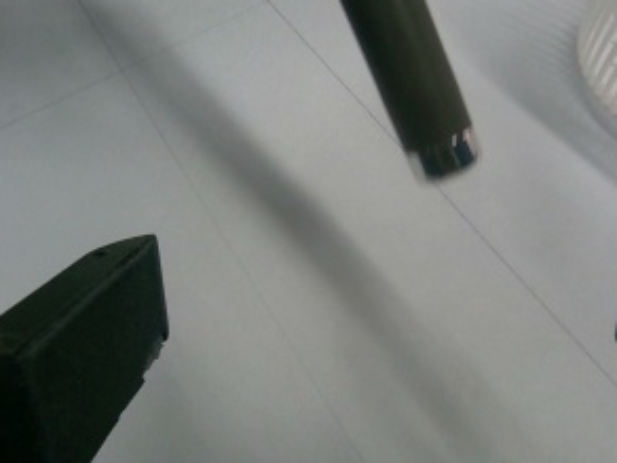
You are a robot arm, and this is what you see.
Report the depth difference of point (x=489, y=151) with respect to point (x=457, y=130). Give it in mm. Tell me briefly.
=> 108 millimeters, approximately.
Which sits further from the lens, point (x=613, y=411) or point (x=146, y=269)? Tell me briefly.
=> That would be point (x=613, y=411).
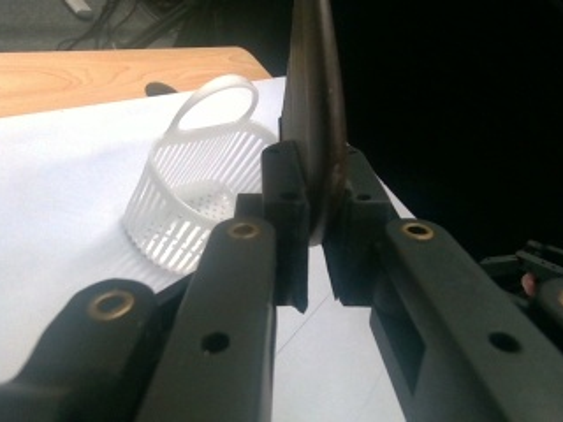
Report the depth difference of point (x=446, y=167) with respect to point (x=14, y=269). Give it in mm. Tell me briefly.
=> 897 millimeters, approximately.
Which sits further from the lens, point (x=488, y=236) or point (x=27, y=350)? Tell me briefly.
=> That would be point (x=488, y=236).
